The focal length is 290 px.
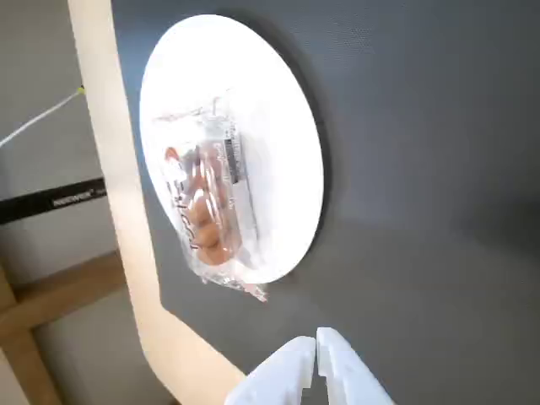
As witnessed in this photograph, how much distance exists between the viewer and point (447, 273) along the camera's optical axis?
160 millimetres

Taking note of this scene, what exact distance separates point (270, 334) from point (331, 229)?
5.26 inches

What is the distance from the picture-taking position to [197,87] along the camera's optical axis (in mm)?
227

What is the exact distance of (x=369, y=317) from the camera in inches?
7.87

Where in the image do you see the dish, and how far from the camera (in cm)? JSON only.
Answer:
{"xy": [278, 160], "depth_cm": 20.0}

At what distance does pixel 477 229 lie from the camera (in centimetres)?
14.4

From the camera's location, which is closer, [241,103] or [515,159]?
[515,159]

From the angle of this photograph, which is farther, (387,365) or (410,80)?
(387,365)

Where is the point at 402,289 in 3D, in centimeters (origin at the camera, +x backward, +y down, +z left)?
(-17.9, 4.2, -9.5)

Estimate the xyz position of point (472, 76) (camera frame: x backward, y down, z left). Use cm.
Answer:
(-12.5, -6.3, -9.8)

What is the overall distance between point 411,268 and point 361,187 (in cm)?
5.5

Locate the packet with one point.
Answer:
(203, 210)

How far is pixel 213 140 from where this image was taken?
0.209 m

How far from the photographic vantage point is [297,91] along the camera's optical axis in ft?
0.574

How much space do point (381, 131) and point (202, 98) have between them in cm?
13.6

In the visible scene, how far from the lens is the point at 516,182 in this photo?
12.8 centimetres

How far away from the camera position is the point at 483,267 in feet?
0.484

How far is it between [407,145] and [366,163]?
2.2cm
